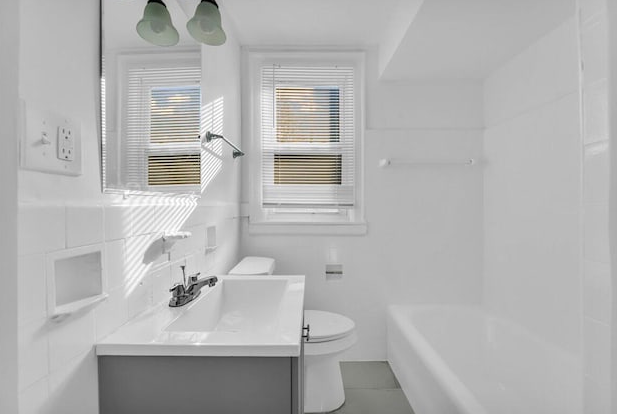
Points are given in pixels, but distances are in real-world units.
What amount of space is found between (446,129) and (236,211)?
1.57m

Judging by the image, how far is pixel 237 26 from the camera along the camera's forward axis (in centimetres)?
238

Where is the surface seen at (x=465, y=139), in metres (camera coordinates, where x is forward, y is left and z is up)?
(2.61, -1.11, 0.48)

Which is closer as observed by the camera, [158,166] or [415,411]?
[158,166]

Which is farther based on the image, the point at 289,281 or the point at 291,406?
the point at 289,281

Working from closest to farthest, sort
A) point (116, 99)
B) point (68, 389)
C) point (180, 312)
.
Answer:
point (68, 389) < point (116, 99) < point (180, 312)

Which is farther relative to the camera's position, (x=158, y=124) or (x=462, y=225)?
(x=462, y=225)

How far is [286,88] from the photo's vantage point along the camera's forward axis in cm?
269

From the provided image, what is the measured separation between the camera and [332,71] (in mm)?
2677

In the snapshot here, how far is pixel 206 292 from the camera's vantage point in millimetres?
1476

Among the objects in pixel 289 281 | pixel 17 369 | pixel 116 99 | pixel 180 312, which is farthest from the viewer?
pixel 289 281

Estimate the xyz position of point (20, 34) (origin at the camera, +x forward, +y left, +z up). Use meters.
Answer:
(0.69, 0.53, 0.32)

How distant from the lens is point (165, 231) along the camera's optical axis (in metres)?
1.31

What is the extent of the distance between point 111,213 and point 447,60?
6.80ft

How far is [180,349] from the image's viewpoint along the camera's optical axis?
2.96 ft

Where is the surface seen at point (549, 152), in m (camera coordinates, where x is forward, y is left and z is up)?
(1.95, -1.27, 0.29)

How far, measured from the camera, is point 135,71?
1.10 meters

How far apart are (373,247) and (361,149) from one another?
2.30ft

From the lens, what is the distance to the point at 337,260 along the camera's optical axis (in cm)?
262

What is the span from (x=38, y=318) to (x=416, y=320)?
2.20 meters

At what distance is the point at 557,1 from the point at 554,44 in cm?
32

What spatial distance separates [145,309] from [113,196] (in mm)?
387

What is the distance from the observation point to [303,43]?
8.59 feet
